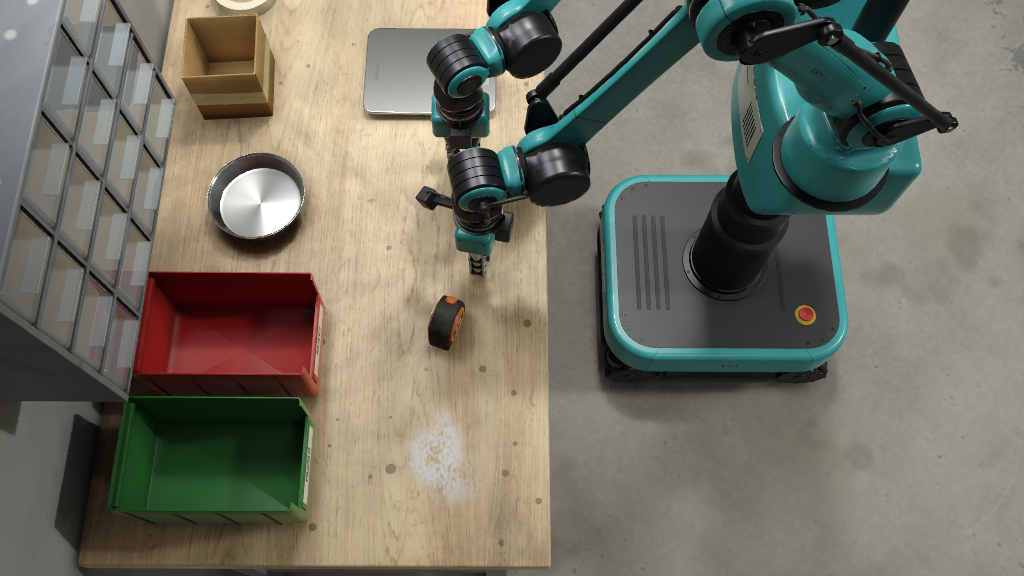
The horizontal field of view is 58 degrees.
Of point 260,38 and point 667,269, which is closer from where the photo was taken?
point 260,38

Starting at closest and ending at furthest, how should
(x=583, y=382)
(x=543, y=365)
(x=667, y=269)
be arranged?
(x=543, y=365) → (x=667, y=269) → (x=583, y=382)

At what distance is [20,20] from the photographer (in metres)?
0.88

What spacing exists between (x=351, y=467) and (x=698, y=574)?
112.2cm

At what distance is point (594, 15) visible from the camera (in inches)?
107.37

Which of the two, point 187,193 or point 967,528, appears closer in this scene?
point 187,193

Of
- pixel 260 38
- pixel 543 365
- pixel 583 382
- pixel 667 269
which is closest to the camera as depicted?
pixel 543 365

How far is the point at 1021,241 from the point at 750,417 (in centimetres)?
90.3

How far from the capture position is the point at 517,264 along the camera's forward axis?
1.44m

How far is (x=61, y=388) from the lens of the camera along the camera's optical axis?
998mm

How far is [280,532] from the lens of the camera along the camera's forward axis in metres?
1.29

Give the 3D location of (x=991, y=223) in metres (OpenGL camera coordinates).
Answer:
(1.281, 0.172, -2.483)

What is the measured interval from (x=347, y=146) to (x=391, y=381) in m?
0.41

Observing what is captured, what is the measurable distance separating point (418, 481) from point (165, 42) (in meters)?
0.88

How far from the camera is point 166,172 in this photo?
4.920 feet

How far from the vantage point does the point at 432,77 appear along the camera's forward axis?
5.089 ft

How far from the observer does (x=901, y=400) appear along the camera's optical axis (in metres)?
2.30

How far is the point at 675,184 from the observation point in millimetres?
2248

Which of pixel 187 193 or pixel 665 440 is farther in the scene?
pixel 665 440

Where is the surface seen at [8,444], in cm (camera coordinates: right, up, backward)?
(-59.6, -18.5, -110.0)

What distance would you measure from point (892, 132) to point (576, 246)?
130.6cm

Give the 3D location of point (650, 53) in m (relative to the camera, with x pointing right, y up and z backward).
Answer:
(0.154, 0.261, -1.033)

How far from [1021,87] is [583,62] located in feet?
4.09
